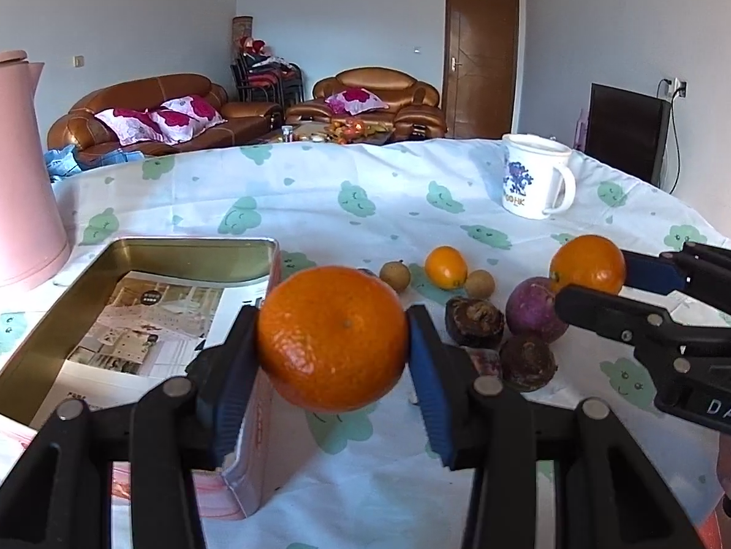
**Question:** If a divider were set up midway between the mandarin near column 331, row 332 and the mug near column 535, row 164, which compartment would the mug near column 535, row 164 end up in, from the camera's view: right or left?
[a] left [b] right
**Answer:** [b] right

**Question:** To swap the mandarin near column 331, row 332 and the mug near column 535, row 164, which way should someone at the camera slide the mug near column 535, row 164, left or right?
[a] left [b] right
**Answer:** [a] left

**Question:** Dragging both straight at the camera, does the mug near column 535, row 164 reach it before the mandarin near column 331, row 332?
[a] no [b] yes
**Answer:** [a] no

**Question:** If the rule is 'grab the mandarin near column 331, row 332 unless it is farther from the camera than the mug near column 535, row 164', should the mandarin near column 331, row 332 be grabbed?
[a] no [b] yes
**Answer:** [b] yes

